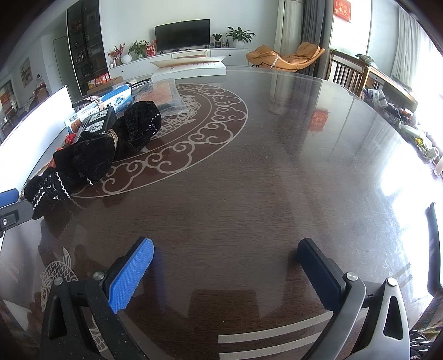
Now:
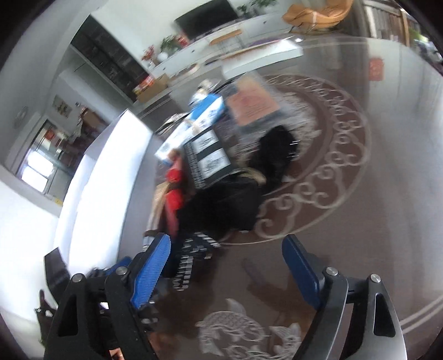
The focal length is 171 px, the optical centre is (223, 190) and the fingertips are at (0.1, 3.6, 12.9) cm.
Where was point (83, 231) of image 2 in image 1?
out of view
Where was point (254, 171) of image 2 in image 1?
[112, 132]
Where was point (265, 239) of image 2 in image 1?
[104, 194]
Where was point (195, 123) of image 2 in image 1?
[101, 104]
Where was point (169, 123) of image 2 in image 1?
[85, 101]
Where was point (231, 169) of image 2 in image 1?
[101, 131]
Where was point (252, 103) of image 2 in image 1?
[154, 97]
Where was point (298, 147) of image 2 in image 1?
[168, 128]
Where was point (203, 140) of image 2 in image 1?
[99, 114]
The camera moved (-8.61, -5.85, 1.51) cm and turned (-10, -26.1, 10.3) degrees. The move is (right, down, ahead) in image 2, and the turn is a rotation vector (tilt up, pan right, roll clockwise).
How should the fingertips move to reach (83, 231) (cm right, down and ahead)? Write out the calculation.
Same point in image 1: out of view, so can't triangulate
Estimated depth ~ 21.6 cm
Right of the camera ~ -24.4 cm
Down from the camera ~ 7.1 cm
Offset = (right, down, depth) - fingertips = (-24.4, 7.1, 21.6) - (0.1, 3.6, 12.9) = (-24.5, 3.5, 8.7) cm
Would the fingertips close on that exact spot? no
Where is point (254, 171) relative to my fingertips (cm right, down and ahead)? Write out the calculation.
Same point in image 1: (112, 132)
Lens distortion: too large to triangulate
Estimated depth ~ 15.8 cm
Right of the camera = (x - centre x) * depth / focal length = (254 - 223) * 15.8 / 171 = 2.9 cm
Down from the camera = (y - centre y) * depth / focal length = (171 - 190) * 15.8 / 171 = -1.8 cm
Offset = (right, down, depth) - fingertips = (2.9, -1.8, 15.8) - (0.1, 3.6, 12.9) = (2.8, -5.4, 2.9) cm
Would the fingertips close on that exact spot? no
